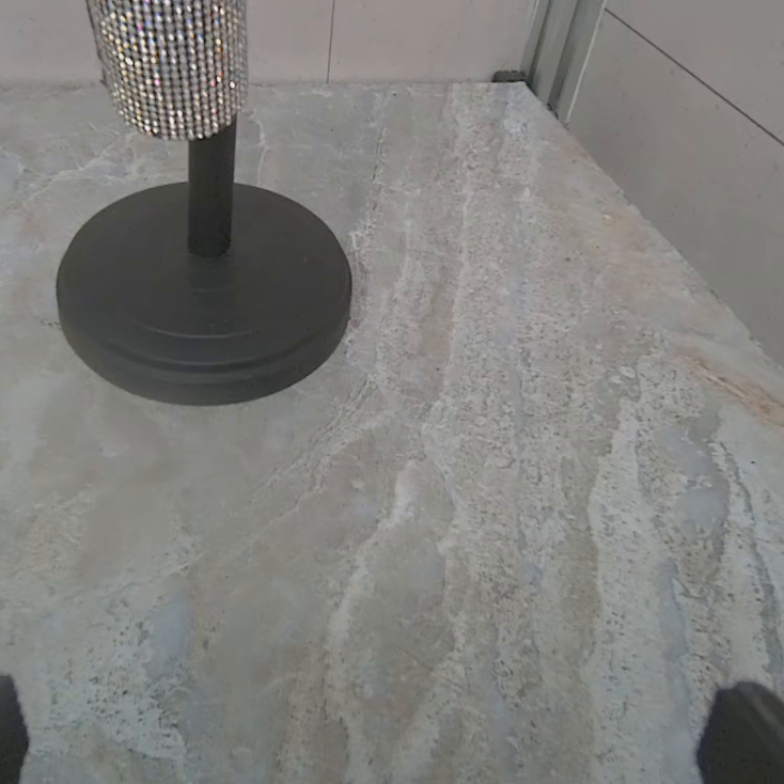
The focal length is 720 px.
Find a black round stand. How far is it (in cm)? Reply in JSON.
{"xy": [201, 281], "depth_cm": 27.7}
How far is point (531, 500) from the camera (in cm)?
24.1
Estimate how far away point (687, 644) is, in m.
0.209
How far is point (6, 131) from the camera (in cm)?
37.3
